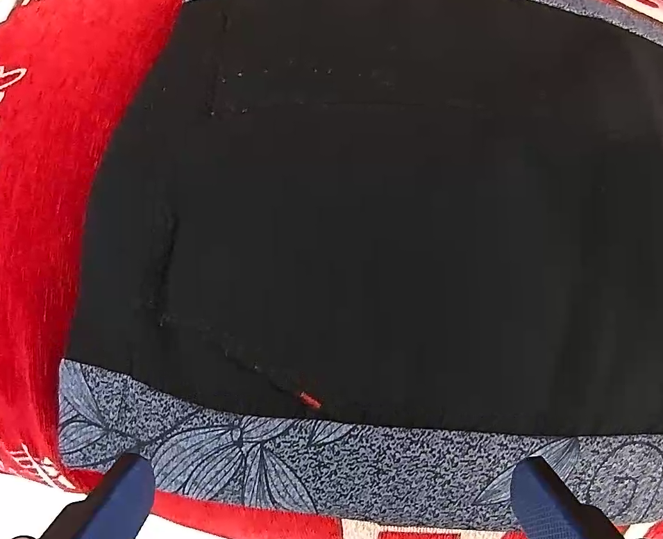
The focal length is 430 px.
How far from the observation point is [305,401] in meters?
0.159

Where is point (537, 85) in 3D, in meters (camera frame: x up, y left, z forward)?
(0.096, -0.102, 0.185)

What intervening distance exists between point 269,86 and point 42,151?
0.155m

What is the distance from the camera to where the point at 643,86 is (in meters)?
0.187

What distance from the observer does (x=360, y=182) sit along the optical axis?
176 mm

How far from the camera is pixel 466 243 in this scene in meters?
0.165

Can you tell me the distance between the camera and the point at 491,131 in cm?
17.7

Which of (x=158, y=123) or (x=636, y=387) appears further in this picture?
(x=158, y=123)

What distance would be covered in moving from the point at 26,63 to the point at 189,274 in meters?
0.255

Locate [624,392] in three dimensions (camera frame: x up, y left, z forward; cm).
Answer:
(-4.7, -12.4, 14.5)

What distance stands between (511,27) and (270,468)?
0.259 meters

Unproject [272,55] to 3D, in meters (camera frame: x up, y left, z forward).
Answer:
(0.112, 0.030, 0.201)

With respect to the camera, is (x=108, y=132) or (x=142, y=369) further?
(x=108, y=132)

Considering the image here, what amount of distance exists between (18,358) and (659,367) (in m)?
0.331

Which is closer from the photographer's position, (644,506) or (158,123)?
(644,506)

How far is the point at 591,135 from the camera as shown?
17.3 centimetres

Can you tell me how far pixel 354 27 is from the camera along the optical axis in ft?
0.670

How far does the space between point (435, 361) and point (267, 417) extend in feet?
0.227

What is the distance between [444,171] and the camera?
174 millimetres

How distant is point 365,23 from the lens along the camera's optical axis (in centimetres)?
20.5

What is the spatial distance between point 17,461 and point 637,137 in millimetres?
426
